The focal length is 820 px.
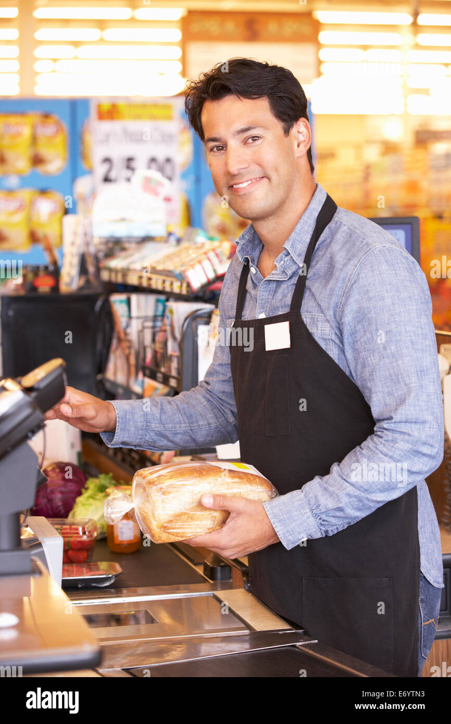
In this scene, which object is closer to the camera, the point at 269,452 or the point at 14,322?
the point at 269,452

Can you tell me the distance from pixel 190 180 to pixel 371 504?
495cm

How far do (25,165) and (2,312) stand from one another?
1853 millimetres

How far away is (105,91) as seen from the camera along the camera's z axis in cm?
866

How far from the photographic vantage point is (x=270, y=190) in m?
1.86

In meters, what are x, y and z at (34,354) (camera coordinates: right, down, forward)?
(-1.18, -0.04, 5.07)

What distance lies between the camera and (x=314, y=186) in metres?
1.96

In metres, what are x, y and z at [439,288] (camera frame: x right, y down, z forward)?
(1.54, -0.53, 5.91)

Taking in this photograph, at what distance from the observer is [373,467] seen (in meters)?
1.58

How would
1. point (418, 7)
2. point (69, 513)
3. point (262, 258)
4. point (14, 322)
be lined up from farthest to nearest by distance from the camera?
point (418, 7), point (14, 322), point (69, 513), point (262, 258)

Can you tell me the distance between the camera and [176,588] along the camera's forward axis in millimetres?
2135

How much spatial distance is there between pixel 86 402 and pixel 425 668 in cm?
123

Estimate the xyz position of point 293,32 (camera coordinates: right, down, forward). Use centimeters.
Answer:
(73, -349, 871)

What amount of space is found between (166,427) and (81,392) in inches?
9.6

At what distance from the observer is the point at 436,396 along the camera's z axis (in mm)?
1597

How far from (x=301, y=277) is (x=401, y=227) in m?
1.58

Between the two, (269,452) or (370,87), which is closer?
(269,452)

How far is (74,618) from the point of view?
109cm

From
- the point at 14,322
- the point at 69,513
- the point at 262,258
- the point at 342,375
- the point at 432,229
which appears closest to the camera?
the point at 342,375

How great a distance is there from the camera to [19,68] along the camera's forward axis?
8531 millimetres

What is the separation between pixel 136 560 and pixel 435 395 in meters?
1.24

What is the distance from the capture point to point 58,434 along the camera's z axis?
397 cm

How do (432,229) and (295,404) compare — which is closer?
(295,404)
